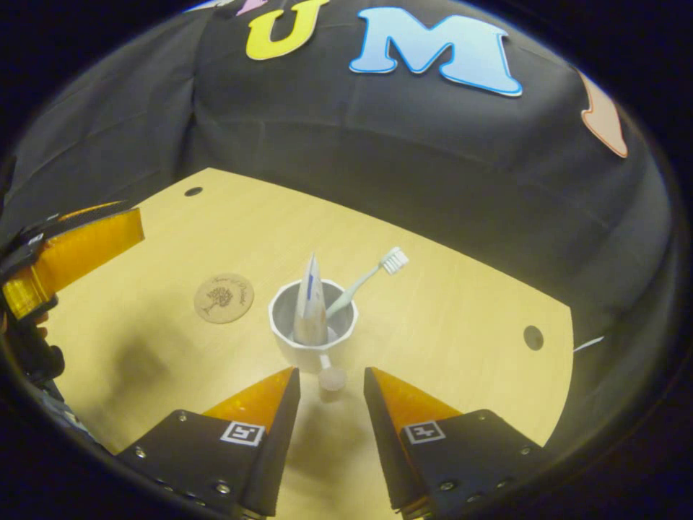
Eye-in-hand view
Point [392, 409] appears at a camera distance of 87 mm.
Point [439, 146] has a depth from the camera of 392 mm.
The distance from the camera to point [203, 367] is 210 mm.
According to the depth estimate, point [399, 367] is 243 mm from the camera.
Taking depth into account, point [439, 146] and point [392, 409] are 479 mm apart.
